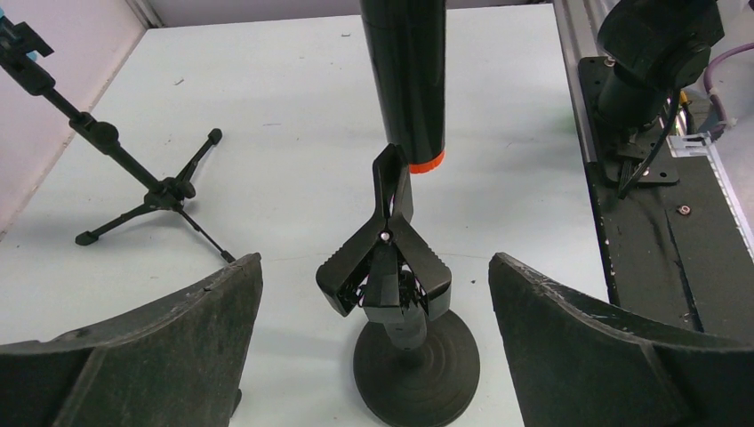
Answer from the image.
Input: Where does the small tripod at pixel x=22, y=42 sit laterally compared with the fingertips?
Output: Approximately 26.2 cm to the left.
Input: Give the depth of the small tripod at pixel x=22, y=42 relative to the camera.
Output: 28.1 cm from the camera.
